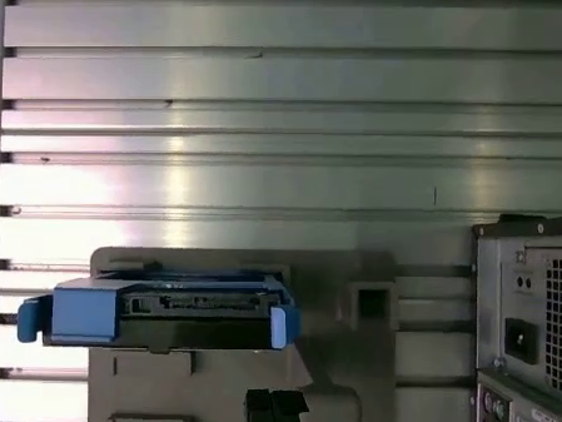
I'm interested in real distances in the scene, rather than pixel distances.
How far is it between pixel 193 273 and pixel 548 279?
22.5 centimetres

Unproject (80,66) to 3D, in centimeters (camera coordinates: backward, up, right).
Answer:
(-36.4, 10.8, -15.1)

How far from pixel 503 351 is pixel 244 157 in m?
0.225

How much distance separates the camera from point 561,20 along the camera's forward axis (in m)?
0.388

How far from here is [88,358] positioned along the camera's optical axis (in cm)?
35.0

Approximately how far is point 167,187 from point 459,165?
216 mm

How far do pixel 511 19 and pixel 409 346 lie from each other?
0.832ft

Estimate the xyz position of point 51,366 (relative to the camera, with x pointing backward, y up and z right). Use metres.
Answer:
(-0.349, -0.114, -0.168)

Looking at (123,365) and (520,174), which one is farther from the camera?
(520,174)

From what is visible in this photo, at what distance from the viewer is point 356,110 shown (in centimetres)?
37.5

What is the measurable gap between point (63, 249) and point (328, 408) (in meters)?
0.236

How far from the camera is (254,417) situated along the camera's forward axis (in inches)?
5.42

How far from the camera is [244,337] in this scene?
0.203 m

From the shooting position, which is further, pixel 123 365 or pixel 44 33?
pixel 44 33

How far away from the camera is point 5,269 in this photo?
1.158 ft

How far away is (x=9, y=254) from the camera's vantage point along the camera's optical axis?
0.352 meters

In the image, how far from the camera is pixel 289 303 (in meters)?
0.210

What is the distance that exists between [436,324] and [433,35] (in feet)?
0.700

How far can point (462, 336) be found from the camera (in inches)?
14.43

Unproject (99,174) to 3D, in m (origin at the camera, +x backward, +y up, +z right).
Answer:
(-0.360, 0.027, -0.135)
